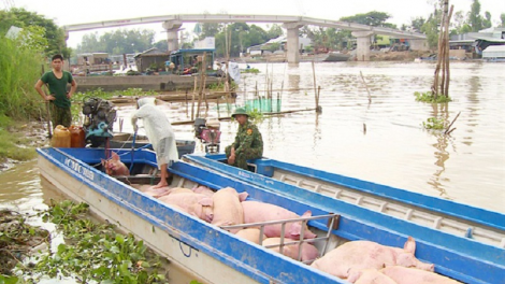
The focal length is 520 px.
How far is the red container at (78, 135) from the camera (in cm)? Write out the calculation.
Edge pixels: (77, 125), (77, 147)
True size ≈ 33.0 cm
Size in the image = 147 - 125 = 22 px
Depth = focal length · true size / size in the image = 520 · 33.0 / 22 = 780.0 cm
